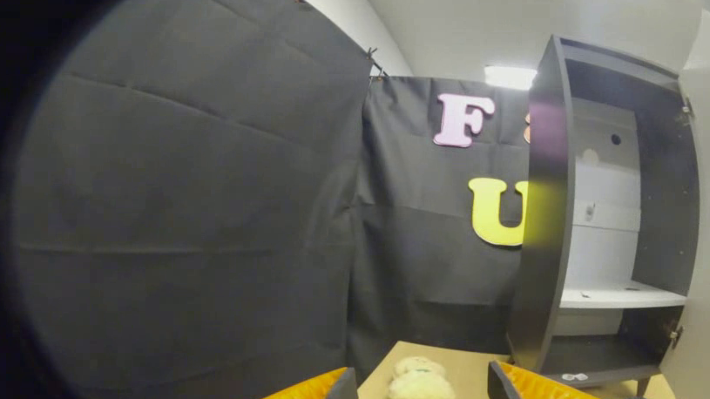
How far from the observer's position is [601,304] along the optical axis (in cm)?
29.1

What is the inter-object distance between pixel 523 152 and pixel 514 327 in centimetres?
80.7

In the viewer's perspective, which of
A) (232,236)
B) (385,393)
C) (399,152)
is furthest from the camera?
(399,152)

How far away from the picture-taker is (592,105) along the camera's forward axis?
52.1cm

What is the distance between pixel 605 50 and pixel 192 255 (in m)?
1.006

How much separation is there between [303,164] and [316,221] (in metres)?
0.202

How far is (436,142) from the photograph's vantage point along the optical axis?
1.064m

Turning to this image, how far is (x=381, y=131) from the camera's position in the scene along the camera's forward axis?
104.9 cm

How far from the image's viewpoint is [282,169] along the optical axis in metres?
0.760

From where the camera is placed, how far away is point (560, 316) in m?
0.482

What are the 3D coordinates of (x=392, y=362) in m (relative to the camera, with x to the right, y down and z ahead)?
(0.073, 0.474, 0.598)

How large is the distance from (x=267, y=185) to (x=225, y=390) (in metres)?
0.622

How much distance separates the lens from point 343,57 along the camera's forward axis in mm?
986

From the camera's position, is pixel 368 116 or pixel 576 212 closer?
pixel 576 212

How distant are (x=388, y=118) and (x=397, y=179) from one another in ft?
1.042

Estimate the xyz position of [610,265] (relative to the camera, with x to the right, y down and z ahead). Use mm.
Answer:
(635, 180, 465)

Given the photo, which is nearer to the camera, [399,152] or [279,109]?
[279,109]

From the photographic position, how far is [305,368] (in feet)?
2.378

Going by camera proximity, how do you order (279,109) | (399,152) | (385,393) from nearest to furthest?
(385,393)
(279,109)
(399,152)

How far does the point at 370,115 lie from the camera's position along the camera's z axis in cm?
107.7

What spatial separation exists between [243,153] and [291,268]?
37.7 cm

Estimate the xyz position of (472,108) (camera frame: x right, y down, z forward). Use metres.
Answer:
(0.492, -0.470, 1.091)

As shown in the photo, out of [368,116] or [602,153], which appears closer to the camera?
[602,153]
